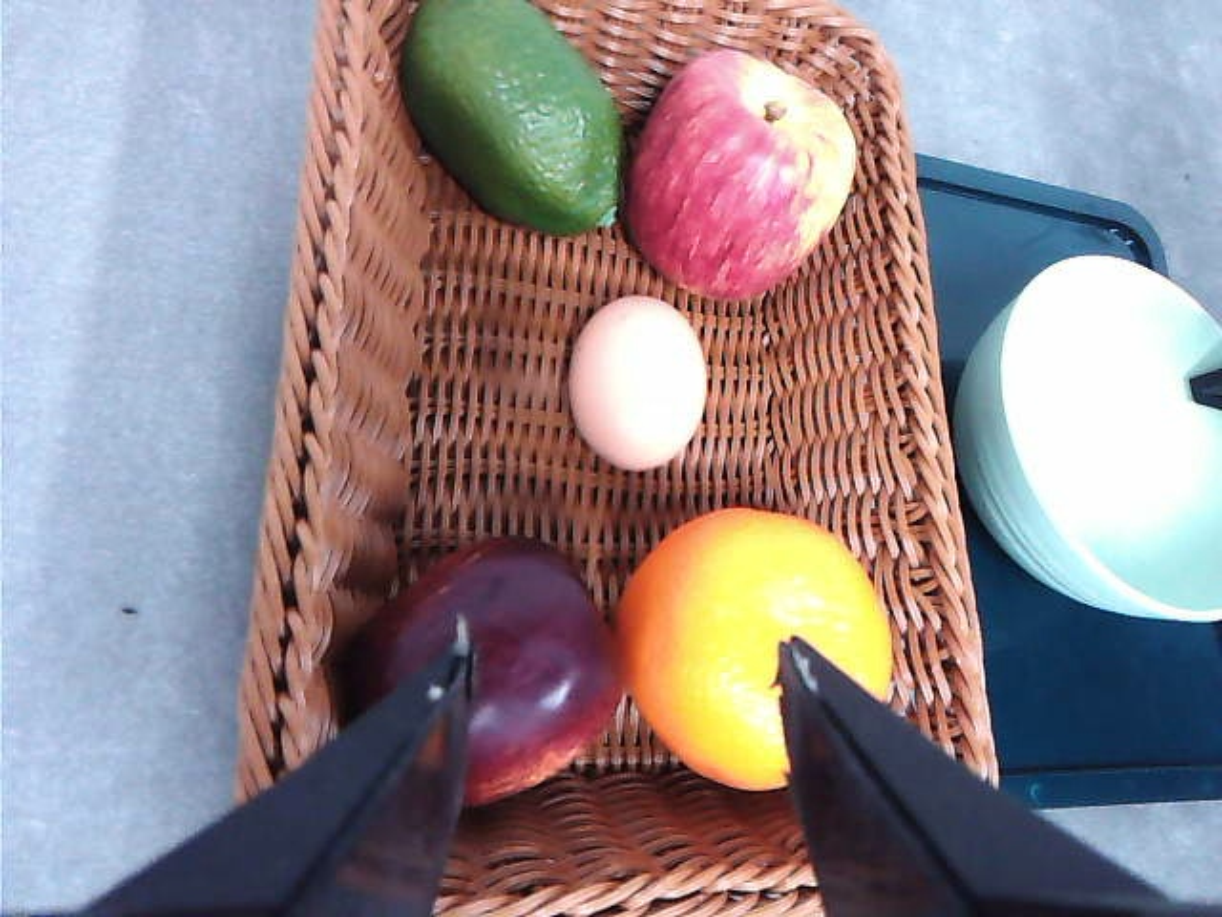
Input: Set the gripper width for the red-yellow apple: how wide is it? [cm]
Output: 6.8 centimeters.
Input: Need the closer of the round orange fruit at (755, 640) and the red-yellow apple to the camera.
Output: The round orange fruit.
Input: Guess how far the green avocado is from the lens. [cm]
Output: 26.2 centimeters.
